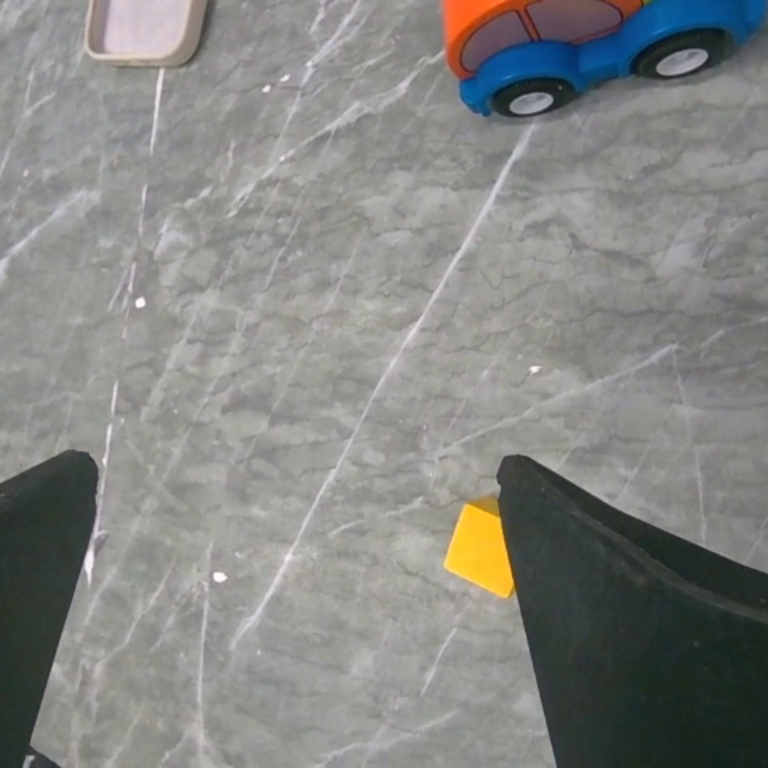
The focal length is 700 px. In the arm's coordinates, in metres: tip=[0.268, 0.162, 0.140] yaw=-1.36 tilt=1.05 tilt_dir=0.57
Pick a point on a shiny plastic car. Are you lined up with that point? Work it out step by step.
Shiny plastic car: pixel (589, 50)
Where the gripper would land if lowered vertically: (490, 454)
Error right in the image ≈ 0.045 m
Error up in the image ≈ 0.134 m
Image right, in the arm's axes = (cos(yaw), sin(yaw)) = (cos(-1.36), sin(-1.36)) = (0.209, -0.978)
Image up, in the arm's axes = (-sin(yaw), cos(yaw)) = (0.978, 0.209)
Move = error right × image right + error up × image up = 0.045 × (0.209, -0.978) + 0.134 × (0.978, 0.209) = (0.140, -0.016) m
Goal = tip + move = (0.268, 0.162) + (0.140, -0.016) = (0.408, 0.146) m
Length of the move = √(0.140² + (-0.016)²) = 0.141 m
Lined up (within 0.02 m)? 0.141 ≥ 0.02, so no
